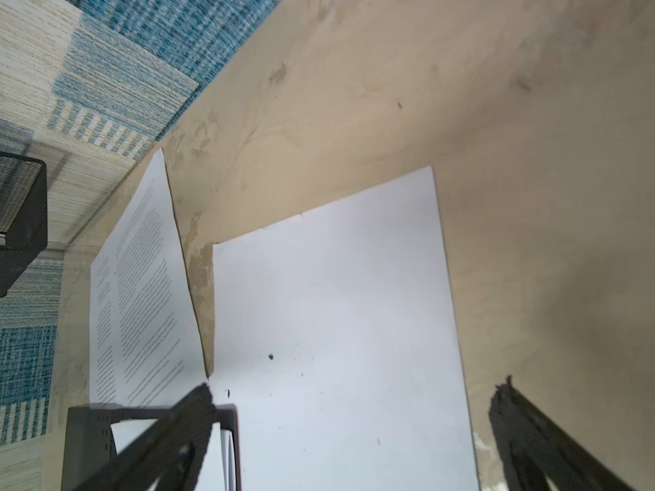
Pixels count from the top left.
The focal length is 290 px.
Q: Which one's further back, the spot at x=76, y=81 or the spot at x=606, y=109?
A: spot at x=76, y=81
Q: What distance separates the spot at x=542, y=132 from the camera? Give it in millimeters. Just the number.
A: 117
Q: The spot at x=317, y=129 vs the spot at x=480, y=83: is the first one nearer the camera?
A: no
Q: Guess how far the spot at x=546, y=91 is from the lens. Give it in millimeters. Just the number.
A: 118
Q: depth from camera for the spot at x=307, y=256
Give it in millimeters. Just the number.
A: 201
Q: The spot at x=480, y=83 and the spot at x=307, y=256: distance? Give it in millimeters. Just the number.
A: 139
